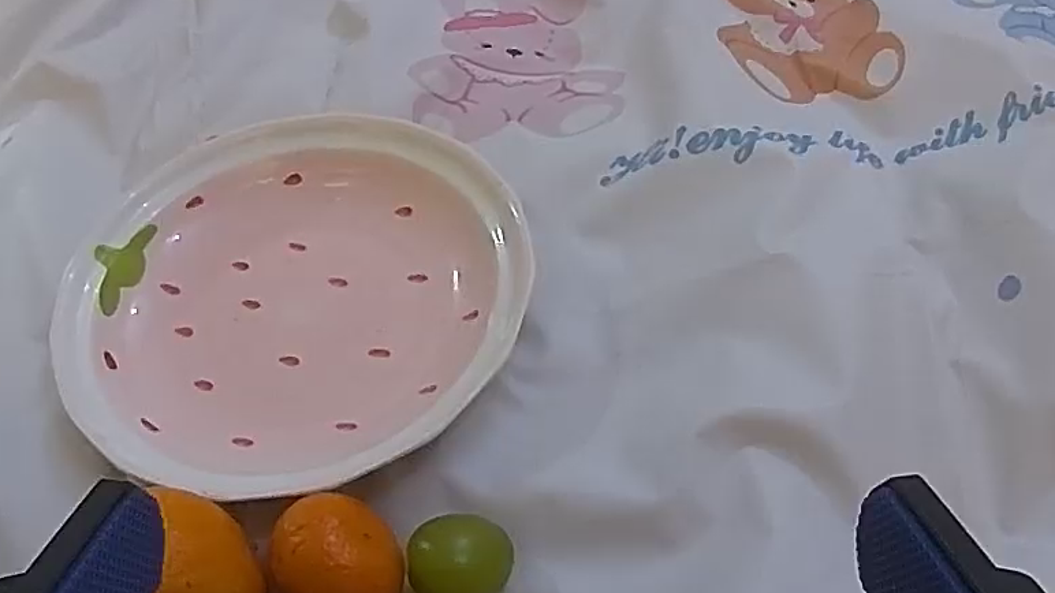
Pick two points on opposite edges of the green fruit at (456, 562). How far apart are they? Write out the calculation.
Real size: about 3.2 cm
Edge pixels: (407, 562), (513, 562)
Apparent size = 513 - 407 = 106 px
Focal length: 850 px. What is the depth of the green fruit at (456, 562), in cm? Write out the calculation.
Depth = focal length * real size / apparent size = 850 * 3.2 / 106 = 25.7 cm
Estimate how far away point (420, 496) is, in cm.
27.2
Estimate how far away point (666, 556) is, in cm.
24.1
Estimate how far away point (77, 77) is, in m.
0.446
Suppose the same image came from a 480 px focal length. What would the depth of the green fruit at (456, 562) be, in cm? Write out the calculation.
Depth = focal length * real size / apparent size = 480 * 3.2 / 106 = 14.5 cm
